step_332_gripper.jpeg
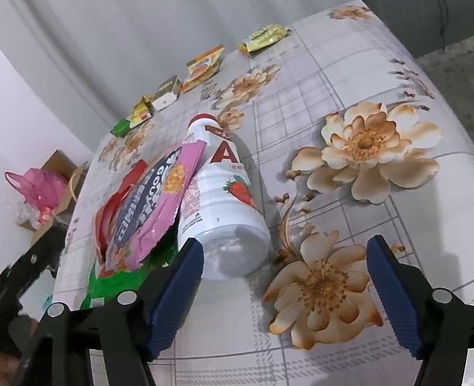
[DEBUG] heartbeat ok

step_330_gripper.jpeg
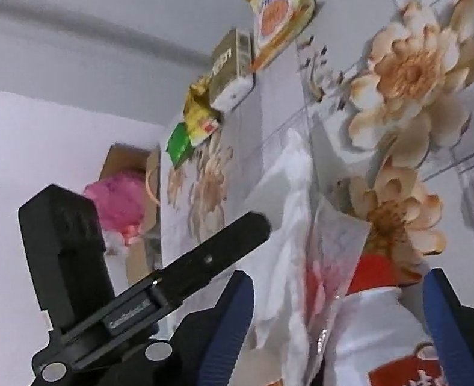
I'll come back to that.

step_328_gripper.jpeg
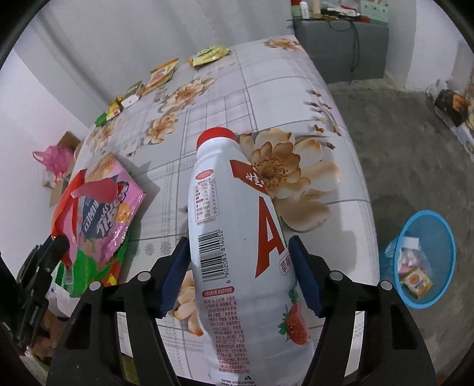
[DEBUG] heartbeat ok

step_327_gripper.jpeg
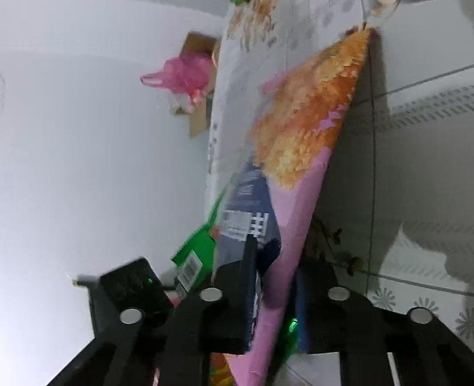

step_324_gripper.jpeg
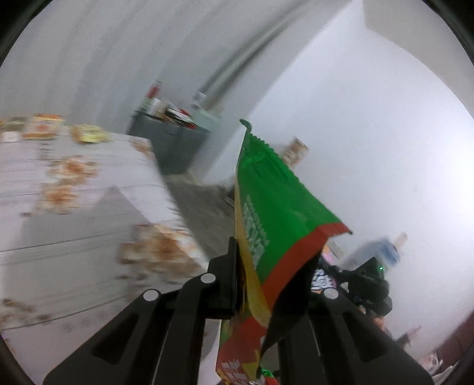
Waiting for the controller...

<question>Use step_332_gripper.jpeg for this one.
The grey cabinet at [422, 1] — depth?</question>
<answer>24.4 inches</answer>
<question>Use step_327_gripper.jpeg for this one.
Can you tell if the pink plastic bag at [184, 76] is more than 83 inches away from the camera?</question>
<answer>Nope</answer>
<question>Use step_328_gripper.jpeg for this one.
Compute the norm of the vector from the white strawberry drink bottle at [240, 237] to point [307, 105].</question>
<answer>6.7 inches</answer>
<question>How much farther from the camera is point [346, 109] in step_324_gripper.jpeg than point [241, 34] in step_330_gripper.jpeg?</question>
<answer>38.3 inches</answer>
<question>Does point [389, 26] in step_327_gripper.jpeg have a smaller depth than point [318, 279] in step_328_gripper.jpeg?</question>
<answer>Nope</answer>
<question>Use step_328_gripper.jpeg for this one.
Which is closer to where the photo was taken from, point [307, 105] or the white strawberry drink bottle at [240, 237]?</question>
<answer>The white strawberry drink bottle at [240, 237]</answer>
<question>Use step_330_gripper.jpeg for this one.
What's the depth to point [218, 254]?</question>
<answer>7.3 inches</answer>
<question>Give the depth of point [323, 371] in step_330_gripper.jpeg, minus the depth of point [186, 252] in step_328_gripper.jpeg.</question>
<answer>1.9 inches</answer>
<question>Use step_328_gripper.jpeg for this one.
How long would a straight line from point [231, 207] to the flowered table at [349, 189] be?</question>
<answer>4.2 inches</answer>
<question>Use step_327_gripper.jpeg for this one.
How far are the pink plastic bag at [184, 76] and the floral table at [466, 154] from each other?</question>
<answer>49.2 inches</answer>
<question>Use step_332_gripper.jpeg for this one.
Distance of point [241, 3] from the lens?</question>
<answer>34.9 inches</answer>
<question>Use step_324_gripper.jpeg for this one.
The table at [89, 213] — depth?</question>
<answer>8.7 inches</answer>
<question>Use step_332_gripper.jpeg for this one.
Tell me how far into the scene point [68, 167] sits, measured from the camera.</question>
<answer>47.8 inches</answer>
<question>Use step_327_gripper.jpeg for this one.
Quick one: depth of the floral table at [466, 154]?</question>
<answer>2.9 inches</answer>
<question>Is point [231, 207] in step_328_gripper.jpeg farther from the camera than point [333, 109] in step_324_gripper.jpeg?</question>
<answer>Nope</answer>
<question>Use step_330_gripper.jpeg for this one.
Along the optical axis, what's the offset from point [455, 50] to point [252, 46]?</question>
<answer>7.6 inches</answer>
